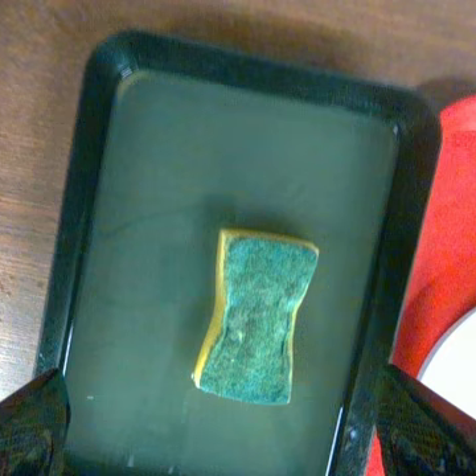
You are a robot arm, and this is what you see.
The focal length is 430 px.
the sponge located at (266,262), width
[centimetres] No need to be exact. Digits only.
5
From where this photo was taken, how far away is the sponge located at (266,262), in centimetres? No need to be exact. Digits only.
24
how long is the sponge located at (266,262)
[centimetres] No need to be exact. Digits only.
9
